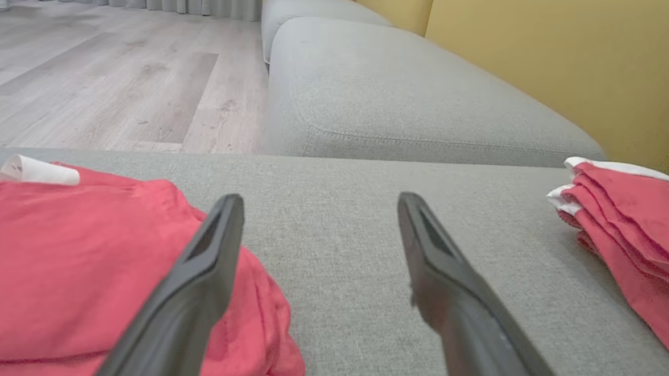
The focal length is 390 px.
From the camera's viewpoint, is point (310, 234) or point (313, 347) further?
point (310, 234)

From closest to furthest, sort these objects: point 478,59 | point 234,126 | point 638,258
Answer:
point 638,258 → point 478,59 → point 234,126

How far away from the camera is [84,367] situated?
0.14 meters

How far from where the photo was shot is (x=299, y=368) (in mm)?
170

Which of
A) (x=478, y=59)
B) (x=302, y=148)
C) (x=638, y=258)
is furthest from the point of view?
(x=478, y=59)

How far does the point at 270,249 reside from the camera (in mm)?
248

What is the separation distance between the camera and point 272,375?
0.542 feet

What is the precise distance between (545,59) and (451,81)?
0.914 feet

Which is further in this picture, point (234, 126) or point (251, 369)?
point (234, 126)

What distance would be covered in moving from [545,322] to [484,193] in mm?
152

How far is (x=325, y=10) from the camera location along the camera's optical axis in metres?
1.71

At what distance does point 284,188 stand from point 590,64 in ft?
2.51

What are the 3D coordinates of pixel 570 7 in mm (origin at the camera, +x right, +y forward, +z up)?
(512, 848, 392)

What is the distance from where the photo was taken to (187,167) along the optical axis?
33.4cm

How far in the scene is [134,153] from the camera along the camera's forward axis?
1.142 feet

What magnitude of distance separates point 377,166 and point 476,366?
0.32m

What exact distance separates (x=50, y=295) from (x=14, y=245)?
0.03 meters

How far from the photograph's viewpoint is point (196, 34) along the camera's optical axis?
249.3cm

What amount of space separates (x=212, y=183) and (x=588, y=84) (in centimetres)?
79.9

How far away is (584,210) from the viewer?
272 millimetres

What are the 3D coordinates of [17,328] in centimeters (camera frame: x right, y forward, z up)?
(-11.0, 13.1, -4.9)

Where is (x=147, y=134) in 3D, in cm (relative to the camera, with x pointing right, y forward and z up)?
(-57.3, 117.8, 16.6)
